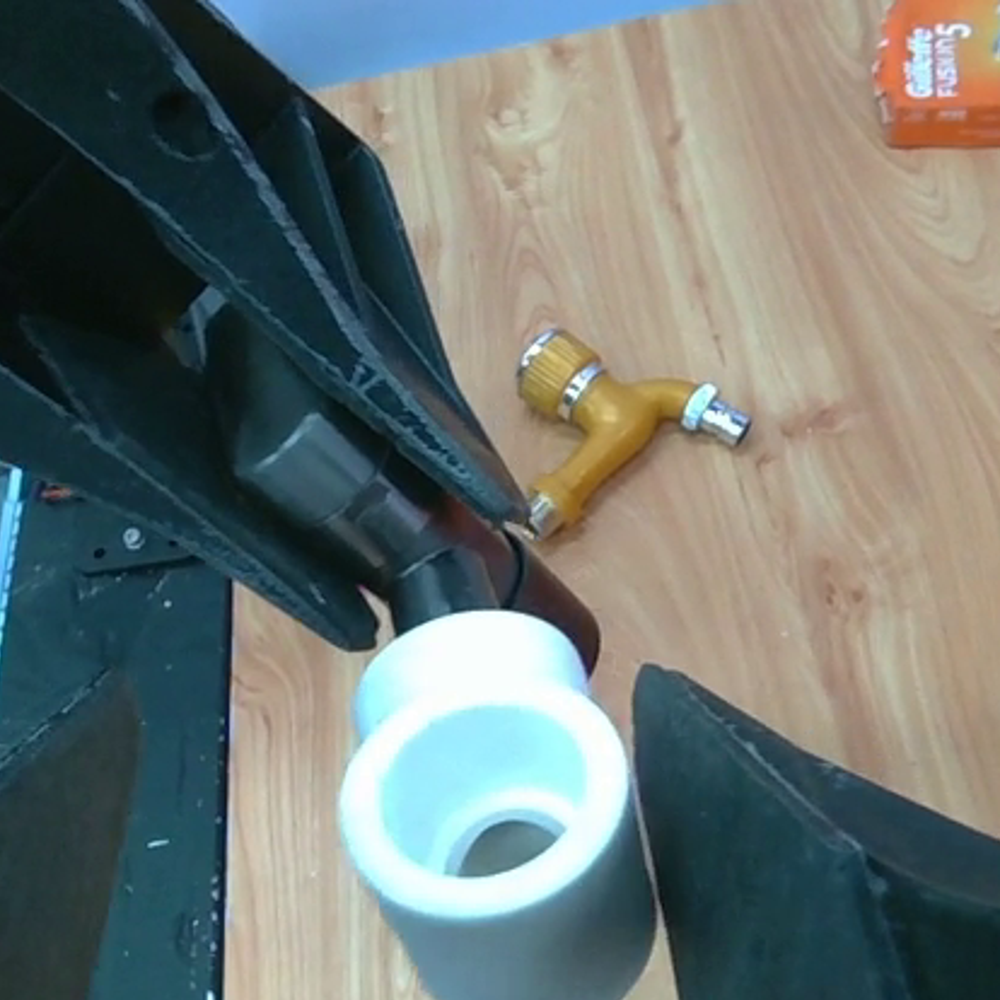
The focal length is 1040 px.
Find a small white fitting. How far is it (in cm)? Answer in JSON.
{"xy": [486, 786], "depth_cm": 12.8}
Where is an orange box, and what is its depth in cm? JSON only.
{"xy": [998, 71], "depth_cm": 53.0}
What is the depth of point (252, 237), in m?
0.144
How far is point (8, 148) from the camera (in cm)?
15.2
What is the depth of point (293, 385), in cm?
16.7
